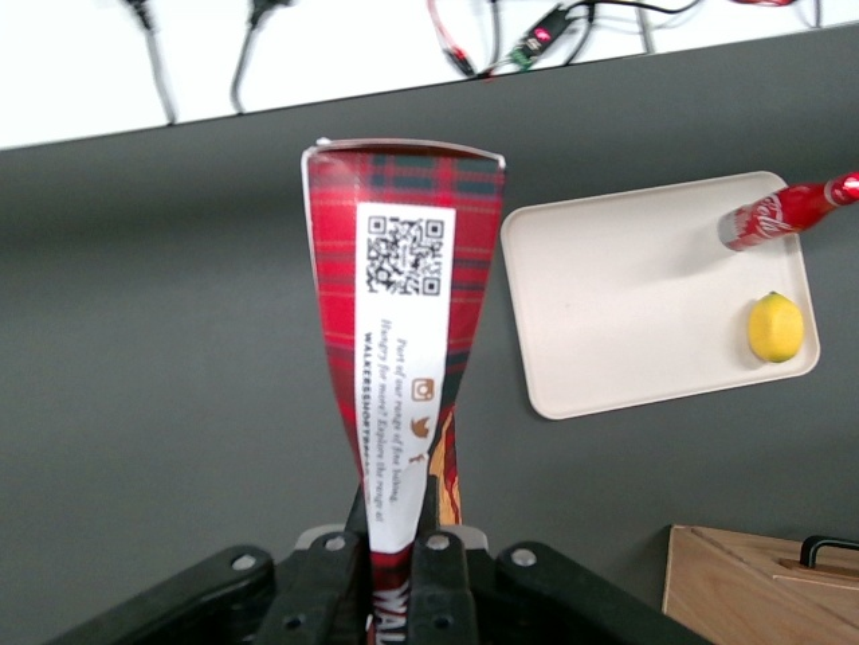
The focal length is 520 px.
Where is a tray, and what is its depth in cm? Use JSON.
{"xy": [631, 297], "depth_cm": 65.4}
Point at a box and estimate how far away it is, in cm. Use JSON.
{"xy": [404, 309], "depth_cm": 10.2}
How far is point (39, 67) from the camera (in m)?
0.646
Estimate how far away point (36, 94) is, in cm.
64.5
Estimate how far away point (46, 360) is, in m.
0.629
